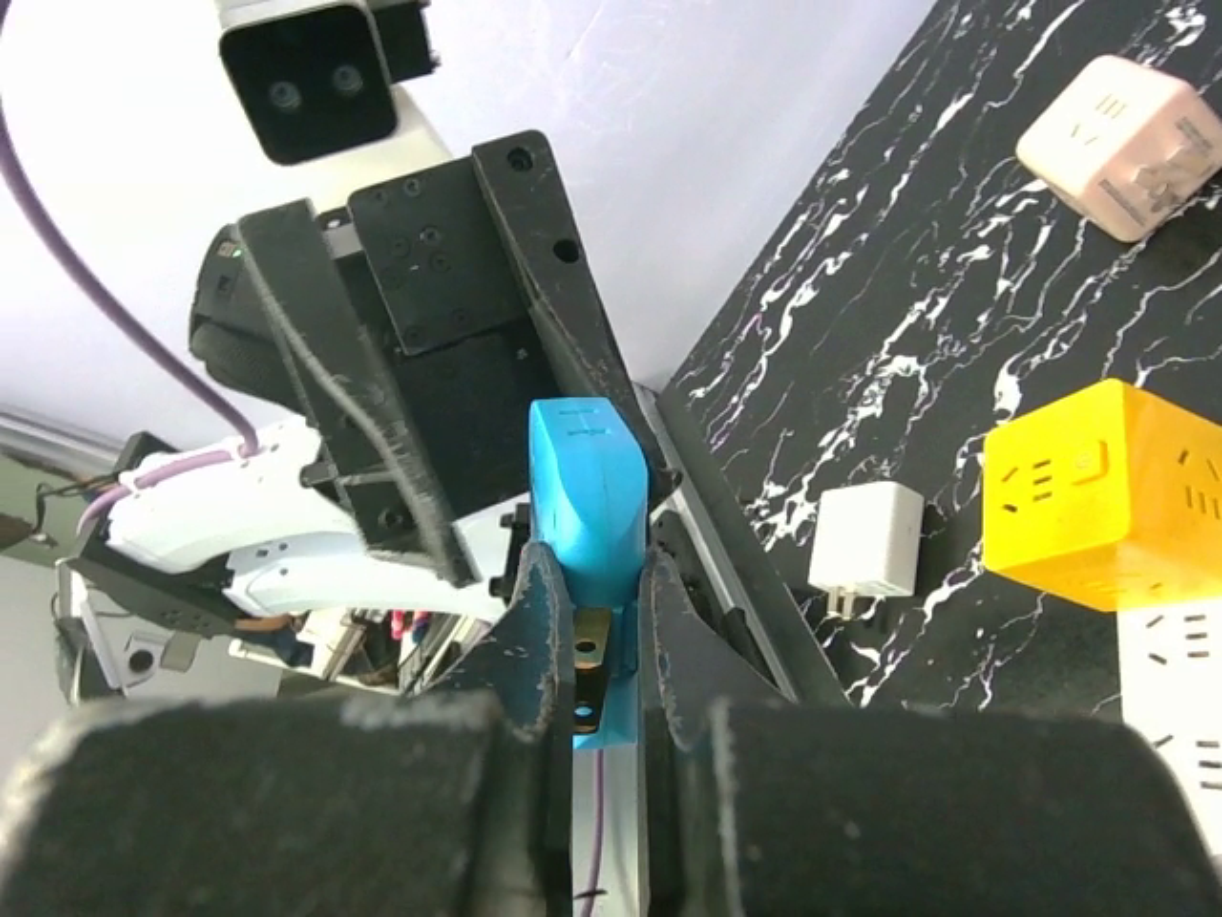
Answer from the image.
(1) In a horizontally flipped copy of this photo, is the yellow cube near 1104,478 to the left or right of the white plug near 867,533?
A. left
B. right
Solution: A
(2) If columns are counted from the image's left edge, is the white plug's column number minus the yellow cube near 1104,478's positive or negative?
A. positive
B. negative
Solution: B
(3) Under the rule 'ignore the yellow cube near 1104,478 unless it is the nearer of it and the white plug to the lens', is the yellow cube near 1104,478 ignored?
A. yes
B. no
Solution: B
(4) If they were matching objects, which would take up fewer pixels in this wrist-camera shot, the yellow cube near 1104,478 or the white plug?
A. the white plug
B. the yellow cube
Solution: A
